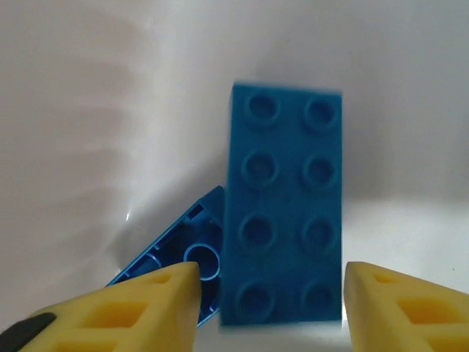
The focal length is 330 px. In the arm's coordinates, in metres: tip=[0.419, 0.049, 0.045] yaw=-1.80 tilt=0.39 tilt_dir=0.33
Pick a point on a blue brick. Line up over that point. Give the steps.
Blue brick: at (259, 289)
Spot straight below the gripper: (272, 278)
Gap right in the image ≈ -0.003 m
Gap up in the image ≈ -0.001 m
Image right, in the arm's axes = (cos(yaw), sin(yaw)) = (cos(-1.80), sin(-1.80)) = (-0.227, -0.974)
Image up, in the arm's axes = (-sin(yaw), cos(yaw)) = (0.974, -0.227)
Move = gap right × image right + gap up × image up = -0.003 × (-0.227, -0.974) + (-0.001) × (0.974, -0.227) = (0.000, 0.003) m
Target = tip + move = (0.419, 0.049) + (0.000, 0.003) = (0.419, 0.052) m
Length of the move = √(0.000² + 0.003²) = 0.003 m
Lined up before moving (within 0.02 m)? 0.003 < 0.02, so yes
